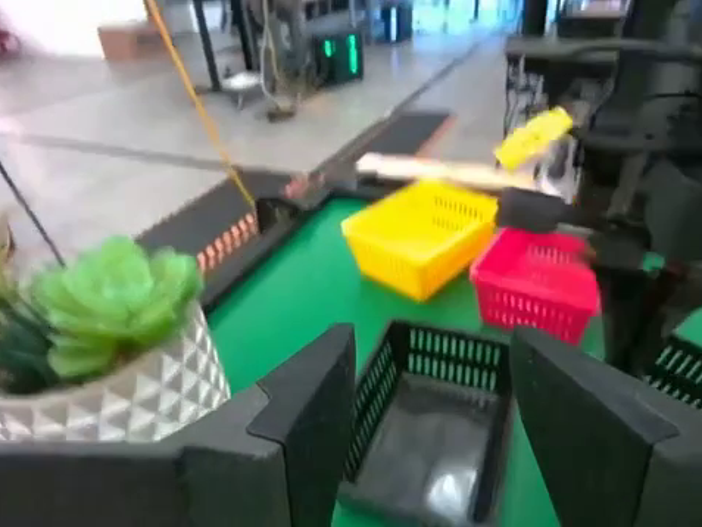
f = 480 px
- Who's farther from the camera here, pixel 78,136 or pixel 317,69?
- pixel 317,69
- depth check: pixel 373,215 vs pixel 66,298, which is farther
- pixel 373,215
- pixel 471,130 further from lens than pixel 127,490
Write 1 for yes and 0 for no.
- 1
- What's the range from the camera to pixel 105,384? Use meters.
- 0.259 m
- From pixel 373,215, how far is pixel 317,69? Use meters.
- 4.535 m
